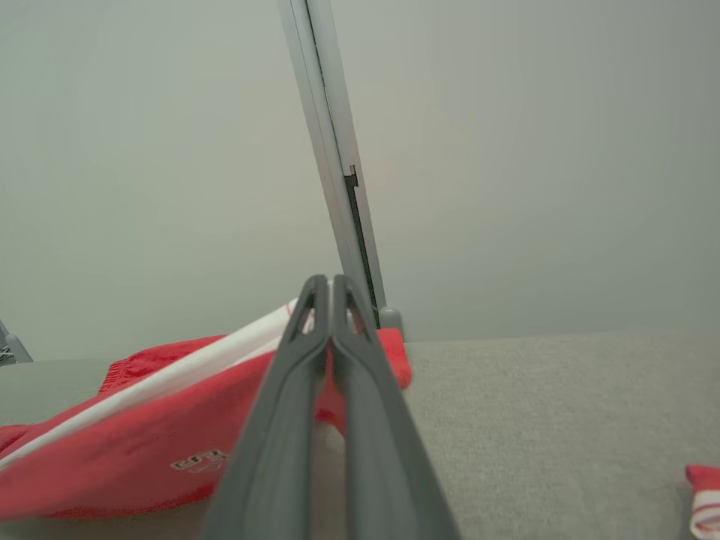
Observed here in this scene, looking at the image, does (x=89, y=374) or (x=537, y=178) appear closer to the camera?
(x=89, y=374)

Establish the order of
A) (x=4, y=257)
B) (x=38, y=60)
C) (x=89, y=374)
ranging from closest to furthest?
1. (x=89, y=374)
2. (x=38, y=60)
3. (x=4, y=257)

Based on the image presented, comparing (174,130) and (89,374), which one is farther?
(174,130)

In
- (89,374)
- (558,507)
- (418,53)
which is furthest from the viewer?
(418,53)

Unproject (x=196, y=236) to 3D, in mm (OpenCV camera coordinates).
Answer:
(-305, -63, 667)

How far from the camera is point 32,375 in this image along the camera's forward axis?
45.8 cm

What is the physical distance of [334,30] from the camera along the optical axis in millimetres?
491

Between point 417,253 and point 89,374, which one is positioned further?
point 417,253

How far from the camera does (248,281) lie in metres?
0.692

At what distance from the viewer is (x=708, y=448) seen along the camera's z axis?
0.222m

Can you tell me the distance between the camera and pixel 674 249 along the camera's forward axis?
21.12 inches

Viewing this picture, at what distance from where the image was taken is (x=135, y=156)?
0.614 m

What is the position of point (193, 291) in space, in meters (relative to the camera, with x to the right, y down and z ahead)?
(-0.336, 0.043, 0.723)

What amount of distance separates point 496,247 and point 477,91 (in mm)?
229

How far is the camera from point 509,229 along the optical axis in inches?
22.46

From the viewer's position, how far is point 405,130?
53.3cm

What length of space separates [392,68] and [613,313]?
502mm

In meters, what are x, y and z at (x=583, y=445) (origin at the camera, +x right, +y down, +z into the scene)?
(0.140, 0.110, 0.238)

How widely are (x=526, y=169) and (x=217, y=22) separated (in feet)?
1.601

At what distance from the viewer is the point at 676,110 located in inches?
18.18

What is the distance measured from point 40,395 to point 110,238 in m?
0.387

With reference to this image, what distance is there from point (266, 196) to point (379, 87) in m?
0.247

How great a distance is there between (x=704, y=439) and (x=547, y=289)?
391mm
